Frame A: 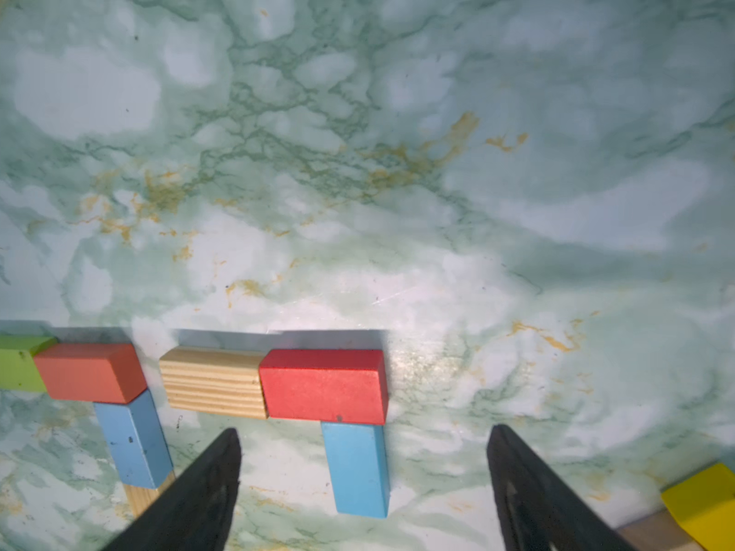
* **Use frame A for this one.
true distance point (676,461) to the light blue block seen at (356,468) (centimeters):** 14.2
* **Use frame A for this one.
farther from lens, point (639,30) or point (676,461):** point (676,461)
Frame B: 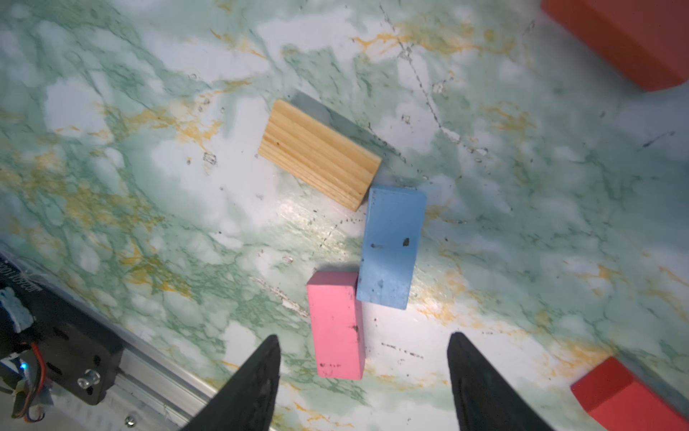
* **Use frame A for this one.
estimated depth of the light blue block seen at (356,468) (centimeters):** 15.6
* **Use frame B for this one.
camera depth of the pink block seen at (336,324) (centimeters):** 14.2
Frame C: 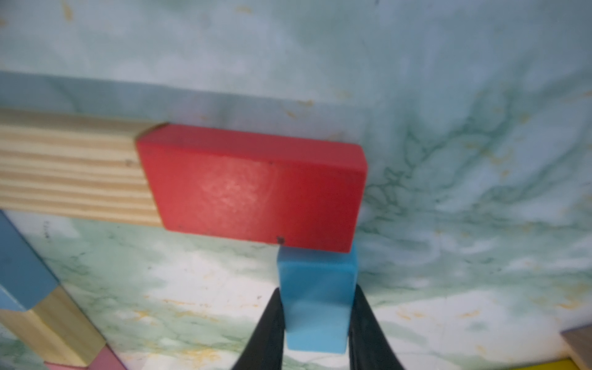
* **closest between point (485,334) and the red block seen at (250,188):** red block seen at (250,188)
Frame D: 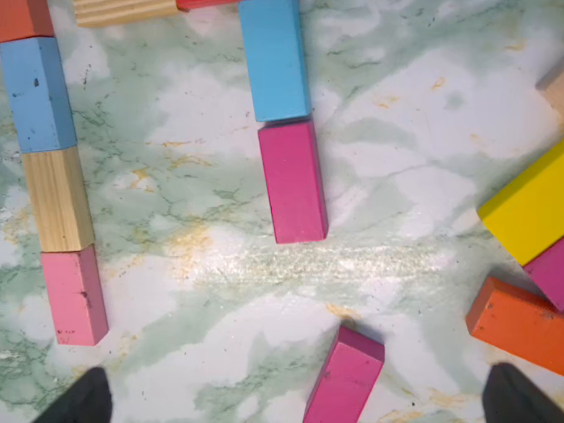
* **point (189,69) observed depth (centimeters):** 22.7
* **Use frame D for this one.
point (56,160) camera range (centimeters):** 24.7
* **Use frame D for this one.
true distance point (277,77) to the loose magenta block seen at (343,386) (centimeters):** 16.6
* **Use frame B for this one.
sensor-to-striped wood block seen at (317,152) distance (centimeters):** 12.2
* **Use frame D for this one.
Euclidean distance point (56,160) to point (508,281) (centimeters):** 26.5
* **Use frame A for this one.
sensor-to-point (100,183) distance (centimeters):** 15.0
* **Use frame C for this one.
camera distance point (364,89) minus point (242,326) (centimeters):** -6.2
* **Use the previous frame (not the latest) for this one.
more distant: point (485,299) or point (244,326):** point (244,326)
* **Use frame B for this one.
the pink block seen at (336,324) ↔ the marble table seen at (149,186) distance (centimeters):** 14.9
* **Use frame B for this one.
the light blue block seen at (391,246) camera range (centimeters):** 12.7
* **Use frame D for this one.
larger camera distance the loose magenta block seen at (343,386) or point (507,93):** loose magenta block seen at (343,386)
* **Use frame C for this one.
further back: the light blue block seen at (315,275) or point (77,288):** point (77,288)
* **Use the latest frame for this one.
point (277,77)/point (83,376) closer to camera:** point (83,376)
